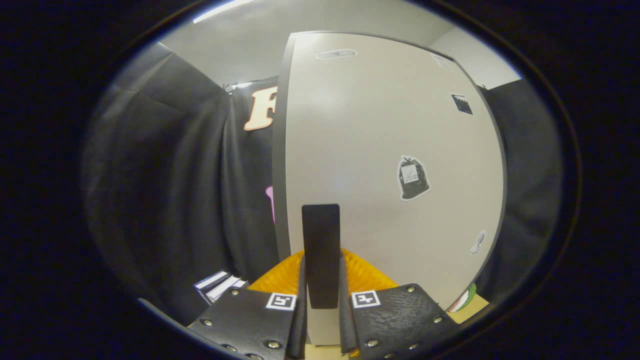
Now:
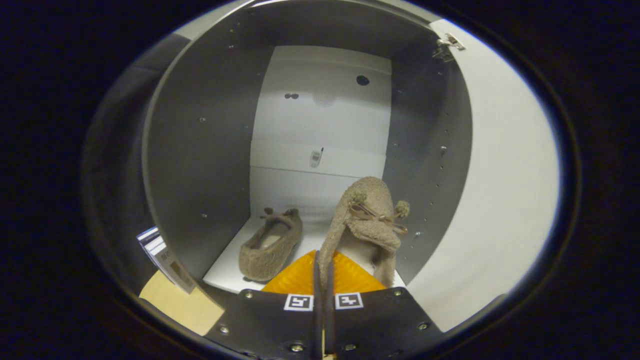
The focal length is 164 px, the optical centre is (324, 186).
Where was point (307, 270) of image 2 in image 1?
on the gripper
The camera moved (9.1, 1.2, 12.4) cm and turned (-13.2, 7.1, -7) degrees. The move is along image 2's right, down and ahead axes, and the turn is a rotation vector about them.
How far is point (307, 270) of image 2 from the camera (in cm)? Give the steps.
Same point in image 1: it moves with the camera, so can't triangulate
Depth by eye ~ 10.4 cm
